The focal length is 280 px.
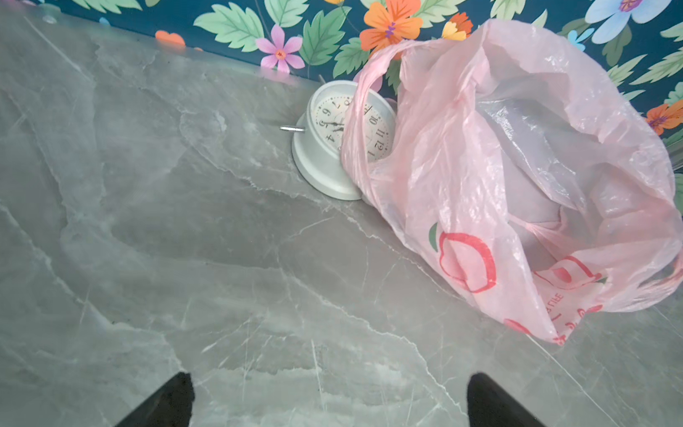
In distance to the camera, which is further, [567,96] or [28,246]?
[567,96]

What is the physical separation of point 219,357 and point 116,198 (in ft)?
0.506

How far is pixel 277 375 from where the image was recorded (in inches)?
8.69

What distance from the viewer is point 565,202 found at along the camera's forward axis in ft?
1.393

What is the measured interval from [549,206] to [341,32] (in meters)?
0.378

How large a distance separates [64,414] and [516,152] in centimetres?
55.1

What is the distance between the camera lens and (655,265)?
295 mm

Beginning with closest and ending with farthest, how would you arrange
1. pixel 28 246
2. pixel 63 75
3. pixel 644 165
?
pixel 28 246 < pixel 63 75 < pixel 644 165

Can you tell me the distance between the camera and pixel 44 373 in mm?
177

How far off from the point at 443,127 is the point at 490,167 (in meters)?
0.045

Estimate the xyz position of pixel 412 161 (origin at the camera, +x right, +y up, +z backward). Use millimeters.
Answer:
(58, 39, -234)

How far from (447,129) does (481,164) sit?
0.036 m

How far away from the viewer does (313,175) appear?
296 millimetres

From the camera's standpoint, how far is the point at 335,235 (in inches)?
11.51

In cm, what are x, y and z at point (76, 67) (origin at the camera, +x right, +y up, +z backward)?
(-26.1, 13.4, -27.8)

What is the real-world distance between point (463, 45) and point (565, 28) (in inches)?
8.71

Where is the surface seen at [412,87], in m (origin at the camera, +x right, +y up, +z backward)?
(0.071, 0.118, -0.295)

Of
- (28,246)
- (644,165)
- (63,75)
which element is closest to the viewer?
(28,246)

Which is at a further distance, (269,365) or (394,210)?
(394,210)

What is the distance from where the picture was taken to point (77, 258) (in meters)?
0.210

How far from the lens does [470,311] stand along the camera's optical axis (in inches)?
12.10

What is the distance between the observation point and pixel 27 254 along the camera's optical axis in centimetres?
20.1

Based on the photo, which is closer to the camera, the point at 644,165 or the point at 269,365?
the point at 269,365
